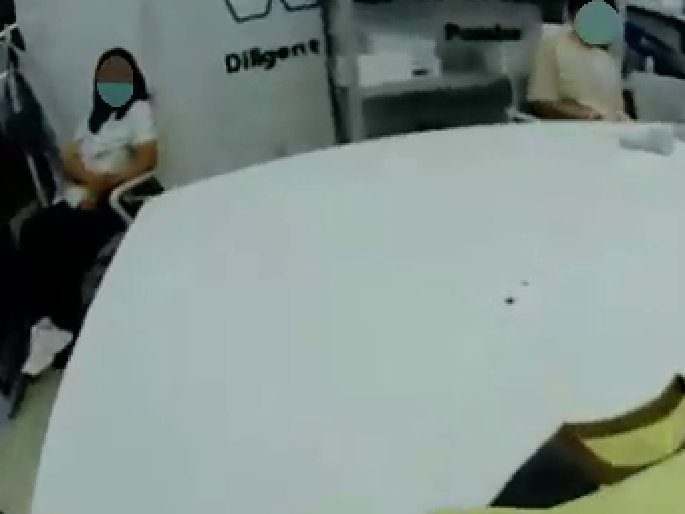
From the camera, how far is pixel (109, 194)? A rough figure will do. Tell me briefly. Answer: 1509mm from the camera.
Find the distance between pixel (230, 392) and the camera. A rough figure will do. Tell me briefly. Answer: 338mm from the camera.
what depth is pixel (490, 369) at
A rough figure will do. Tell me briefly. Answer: About 309mm from the camera.
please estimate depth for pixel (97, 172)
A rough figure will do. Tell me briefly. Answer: Looks like 1504mm.
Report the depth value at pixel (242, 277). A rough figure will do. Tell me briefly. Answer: Estimated at 491mm.
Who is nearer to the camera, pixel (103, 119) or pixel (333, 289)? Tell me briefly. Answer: Pixel (333, 289) is nearer.
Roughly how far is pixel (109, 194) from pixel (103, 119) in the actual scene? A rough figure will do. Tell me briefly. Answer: ~345mm
